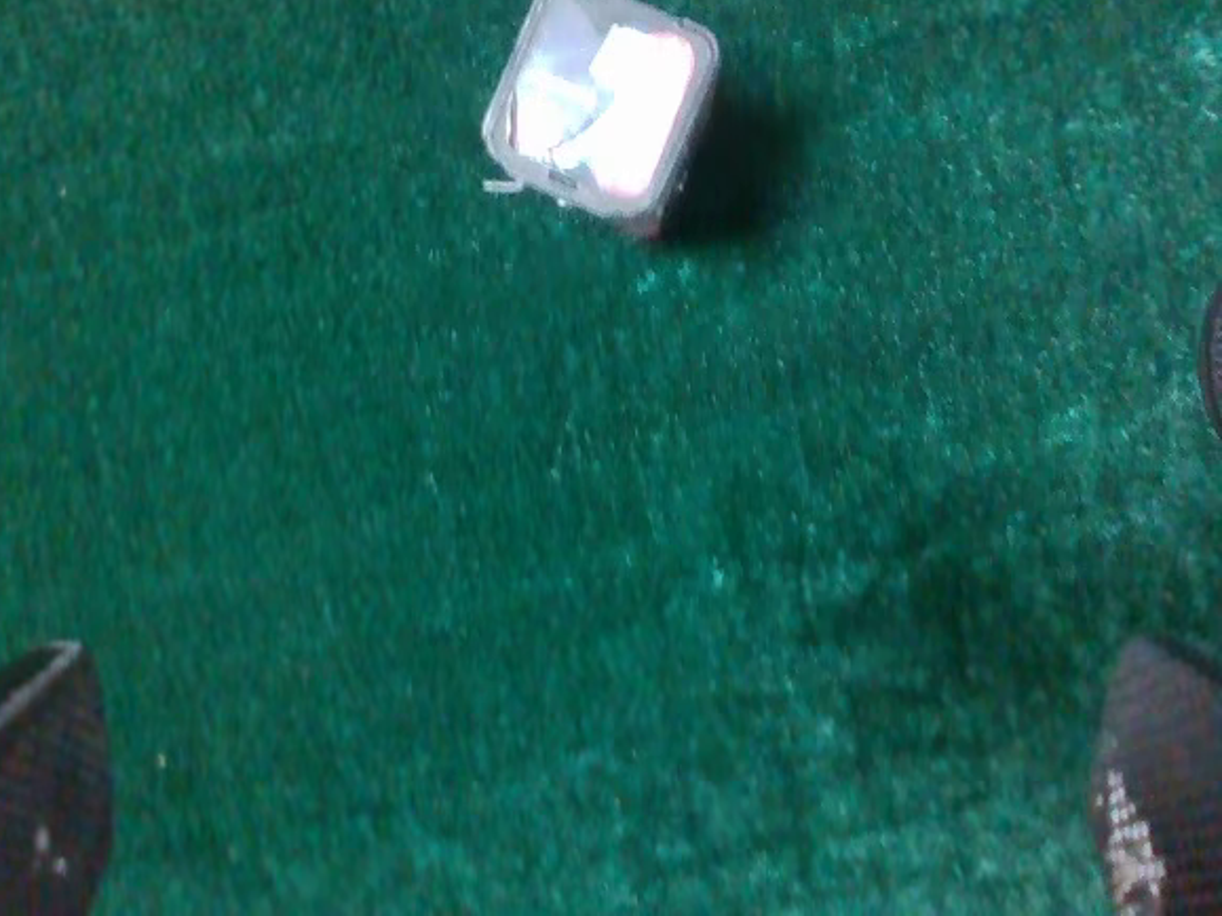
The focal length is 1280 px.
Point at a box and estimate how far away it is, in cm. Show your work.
Pixel: (596, 112)
Opposite edges: (560, 203), (643, 5)
Span in pixels = sqrt((643 - 560)^2 + (203 - 5)^2) = 215 px
Physical span ≈ 4.6 cm
Depth = focal length * physical span / span in pixels = 1280 * 4.6 / 215 = 27.4 cm
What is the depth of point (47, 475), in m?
0.38
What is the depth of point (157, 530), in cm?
37.6
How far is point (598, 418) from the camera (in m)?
0.36
